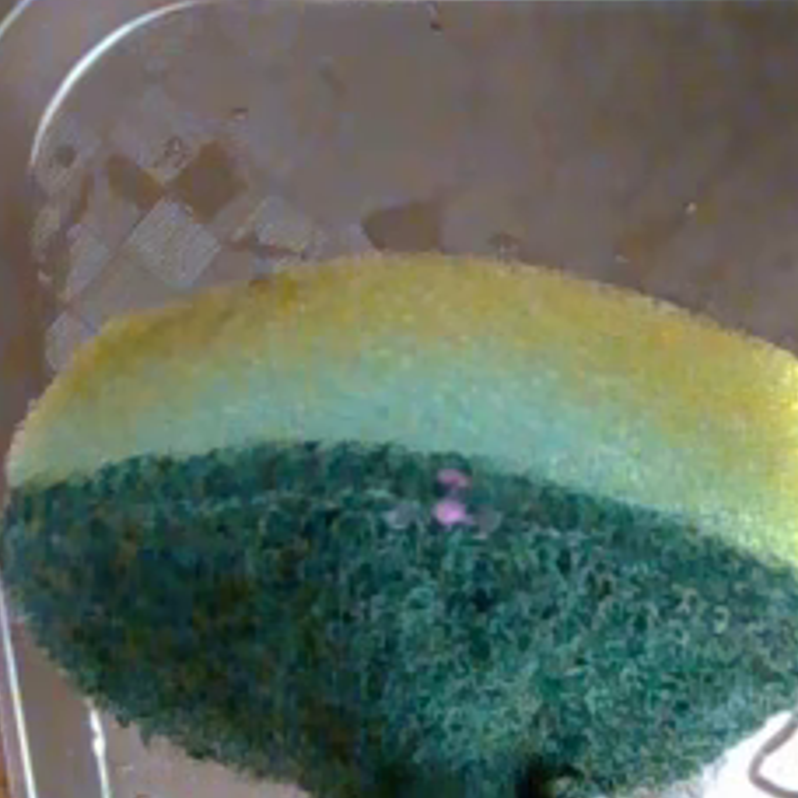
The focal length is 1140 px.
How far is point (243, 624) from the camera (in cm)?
7.2
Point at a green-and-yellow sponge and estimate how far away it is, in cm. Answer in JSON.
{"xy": [428, 526], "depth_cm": 6.6}
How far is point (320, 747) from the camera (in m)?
0.08
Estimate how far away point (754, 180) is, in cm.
21.6
